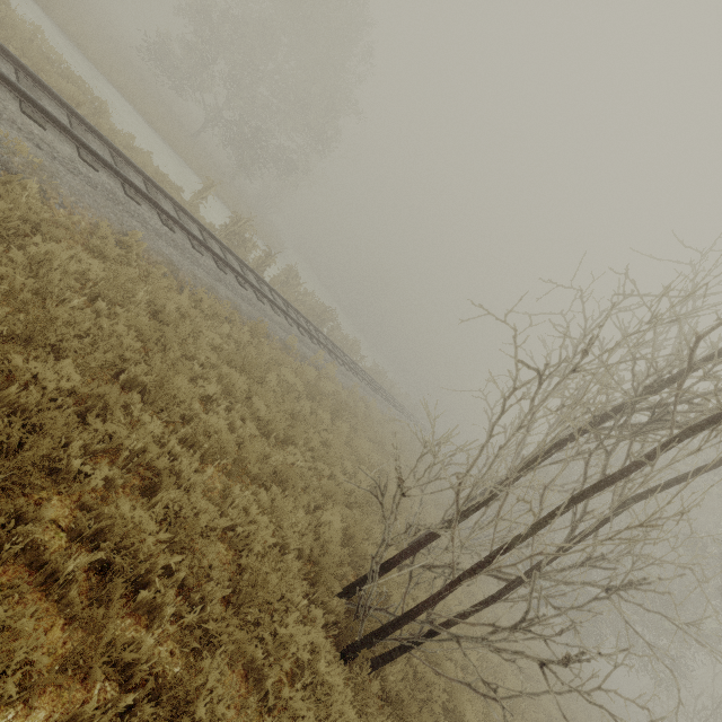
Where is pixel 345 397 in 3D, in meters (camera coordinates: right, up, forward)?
(-0.67, -1.60, 15.80)

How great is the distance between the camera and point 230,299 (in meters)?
10.4

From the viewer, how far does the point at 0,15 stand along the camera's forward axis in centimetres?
910

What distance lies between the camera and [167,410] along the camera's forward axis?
5.21 metres

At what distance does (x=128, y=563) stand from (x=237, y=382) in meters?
4.11

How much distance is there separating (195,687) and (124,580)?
1.12 m

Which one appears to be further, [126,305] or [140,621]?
[126,305]

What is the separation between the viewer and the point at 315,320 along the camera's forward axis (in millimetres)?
22609

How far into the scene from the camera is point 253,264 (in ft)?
54.7

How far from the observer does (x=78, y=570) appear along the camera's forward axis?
9.86 feet

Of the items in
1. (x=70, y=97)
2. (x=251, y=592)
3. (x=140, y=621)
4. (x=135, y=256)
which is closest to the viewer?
(x=140, y=621)

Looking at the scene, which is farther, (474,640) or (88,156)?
(88,156)

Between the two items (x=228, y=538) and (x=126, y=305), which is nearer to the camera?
(x=228, y=538)

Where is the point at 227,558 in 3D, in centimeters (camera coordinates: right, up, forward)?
(-179, -264, 482)

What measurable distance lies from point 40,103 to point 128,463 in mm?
7180

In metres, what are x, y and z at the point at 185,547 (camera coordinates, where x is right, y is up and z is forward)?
(-2.12, -2.26, 4.37)

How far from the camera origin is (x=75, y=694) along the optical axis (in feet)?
8.87

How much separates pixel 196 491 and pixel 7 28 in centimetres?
1362

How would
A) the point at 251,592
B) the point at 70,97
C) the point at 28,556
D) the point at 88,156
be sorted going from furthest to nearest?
the point at 70,97 > the point at 88,156 > the point at 251,592 > the point at 28,556

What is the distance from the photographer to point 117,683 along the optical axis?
9.70 feet

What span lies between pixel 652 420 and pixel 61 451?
6.96 metres

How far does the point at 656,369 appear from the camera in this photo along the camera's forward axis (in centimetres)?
574
